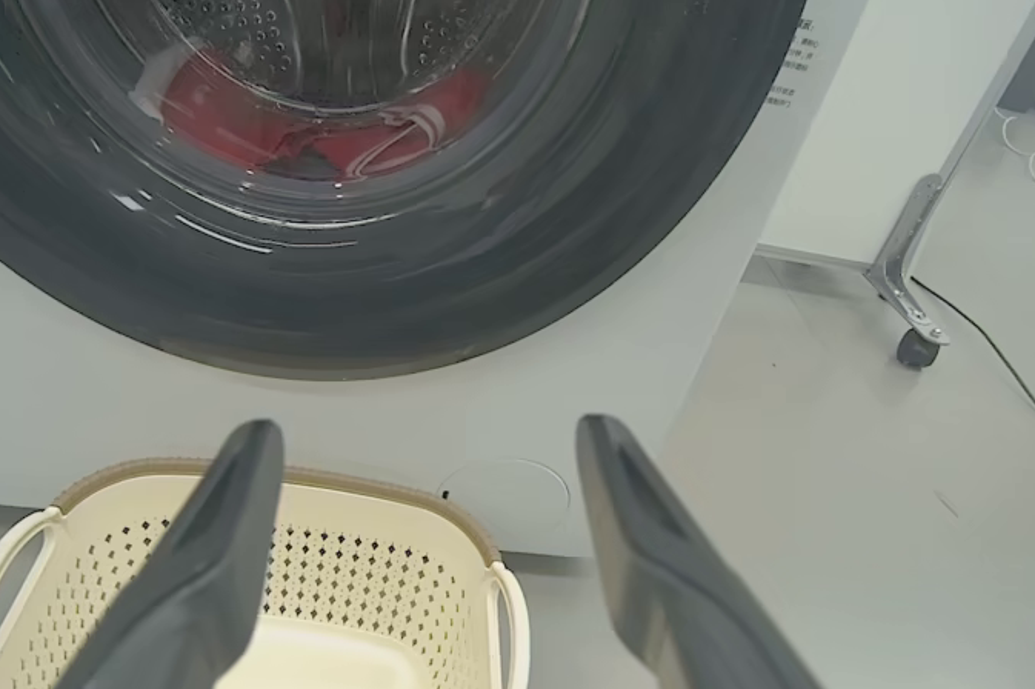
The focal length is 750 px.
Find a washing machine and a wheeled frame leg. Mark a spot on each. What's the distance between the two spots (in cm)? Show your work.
Washing machine: pixel (289, 74), depth ≈ 47.3 cm
Wheeled frame leg: pixel (926, 340), depth ≈ 107.3 cm
Gap across the image ≈ 82.6 cm
Depth gap = 107.3 - 47.3 = 60.0 cm
Distance = √(gap across the image² + depth gap²) = √(82.6² + 60.0²) = 102.1 cm
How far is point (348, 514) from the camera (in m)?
0.521
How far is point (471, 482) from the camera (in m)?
0.576
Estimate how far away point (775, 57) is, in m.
0.354
